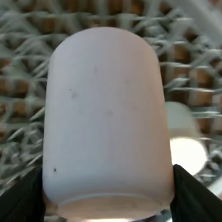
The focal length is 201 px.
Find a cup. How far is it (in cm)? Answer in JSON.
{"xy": [104, 111], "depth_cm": 7.8}
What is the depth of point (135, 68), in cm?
8.8
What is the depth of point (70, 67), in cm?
8.9
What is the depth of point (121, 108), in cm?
8.0
